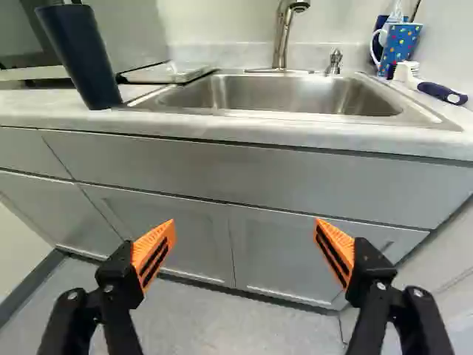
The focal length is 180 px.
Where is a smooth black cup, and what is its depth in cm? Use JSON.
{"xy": [69, 25], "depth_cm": 27.3}
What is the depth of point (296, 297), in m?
0.672
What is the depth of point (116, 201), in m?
0.505
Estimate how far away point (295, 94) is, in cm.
65.8
